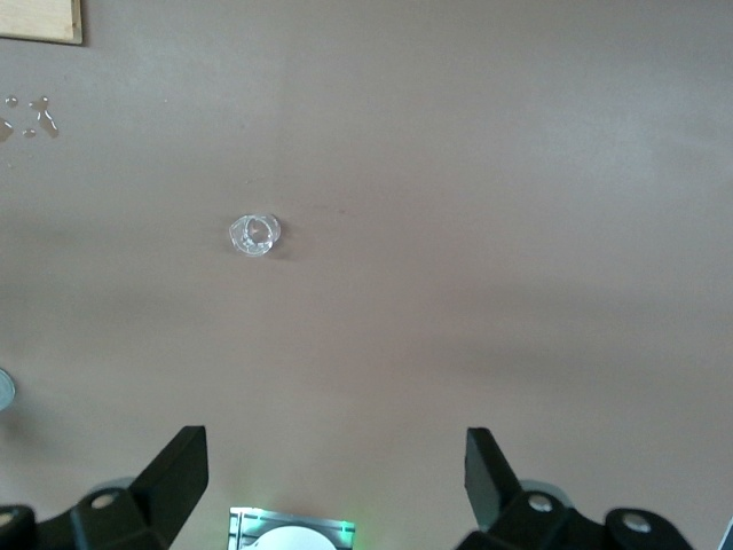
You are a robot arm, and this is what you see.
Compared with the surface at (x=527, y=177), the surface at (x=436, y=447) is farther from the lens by 10 centimetres.
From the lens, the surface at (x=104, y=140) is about 55 centimetres away.
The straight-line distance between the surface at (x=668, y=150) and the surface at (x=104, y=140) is 71 centimetres.
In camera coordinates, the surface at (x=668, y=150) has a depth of 55 centimetres.
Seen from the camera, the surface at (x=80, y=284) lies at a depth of 60 centimetres.
